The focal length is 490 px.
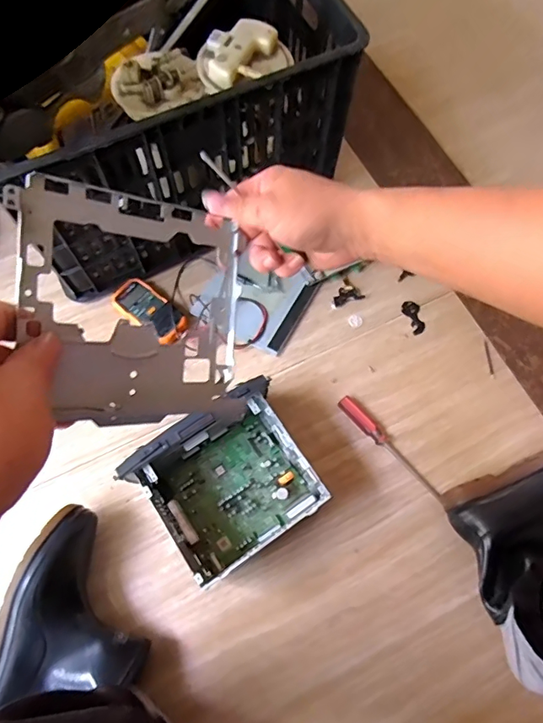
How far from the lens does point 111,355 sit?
296 mm

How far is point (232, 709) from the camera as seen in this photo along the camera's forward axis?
57.7 cm

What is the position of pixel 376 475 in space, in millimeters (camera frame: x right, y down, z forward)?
(147, 160, 681)

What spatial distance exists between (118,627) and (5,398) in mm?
514

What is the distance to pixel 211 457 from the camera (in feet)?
2.207

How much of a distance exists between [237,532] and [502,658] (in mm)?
356

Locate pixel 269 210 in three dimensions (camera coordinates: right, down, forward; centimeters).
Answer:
(-0.2, -11.0, 35.4)

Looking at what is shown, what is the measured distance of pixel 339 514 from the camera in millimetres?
667

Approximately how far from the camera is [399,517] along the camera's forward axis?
2.166 ft

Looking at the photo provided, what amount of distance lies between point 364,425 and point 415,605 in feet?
0.780

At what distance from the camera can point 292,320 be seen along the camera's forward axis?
2.509 feet

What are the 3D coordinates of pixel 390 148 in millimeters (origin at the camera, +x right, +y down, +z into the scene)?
(213, -379, 865)

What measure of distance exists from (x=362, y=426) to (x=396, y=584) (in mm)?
210

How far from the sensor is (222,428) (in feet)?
2.197

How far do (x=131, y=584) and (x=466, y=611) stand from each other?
0.431m

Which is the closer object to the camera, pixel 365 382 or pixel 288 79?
pixel 288 79

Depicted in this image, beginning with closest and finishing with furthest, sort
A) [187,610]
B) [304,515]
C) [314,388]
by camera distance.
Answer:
[304,515], [187,610], [314,388]

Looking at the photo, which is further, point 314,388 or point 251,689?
point 314,388

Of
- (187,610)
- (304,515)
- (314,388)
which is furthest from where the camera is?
(314,388)

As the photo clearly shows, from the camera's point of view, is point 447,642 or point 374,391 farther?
point 374,391

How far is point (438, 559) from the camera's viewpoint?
63.9cm

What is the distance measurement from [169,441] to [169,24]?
55.0 centimetres

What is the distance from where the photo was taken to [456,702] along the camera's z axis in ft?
1.911
